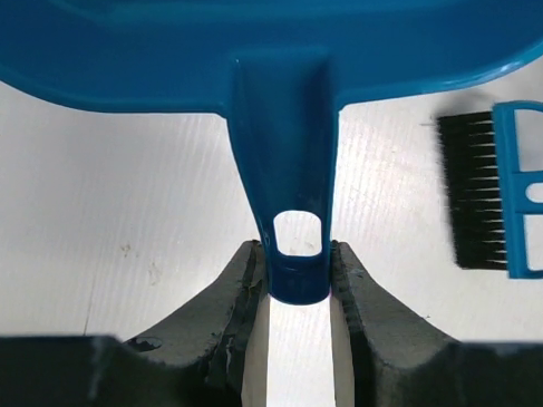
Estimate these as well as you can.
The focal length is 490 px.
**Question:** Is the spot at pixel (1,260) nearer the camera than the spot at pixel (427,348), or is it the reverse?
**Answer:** the spot at pixel (427,348)

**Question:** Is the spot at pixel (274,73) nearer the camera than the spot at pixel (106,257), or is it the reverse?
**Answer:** the spot at pixel (274,73)

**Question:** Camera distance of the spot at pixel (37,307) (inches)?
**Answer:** 10.6 inches

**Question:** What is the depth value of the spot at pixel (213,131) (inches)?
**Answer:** 10.5 inches

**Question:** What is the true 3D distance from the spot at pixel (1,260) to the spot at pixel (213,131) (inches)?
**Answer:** 5.1 inches

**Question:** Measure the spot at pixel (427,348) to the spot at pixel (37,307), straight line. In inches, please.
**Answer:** 9.9 inches

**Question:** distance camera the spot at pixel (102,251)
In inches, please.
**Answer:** 10.6 inches

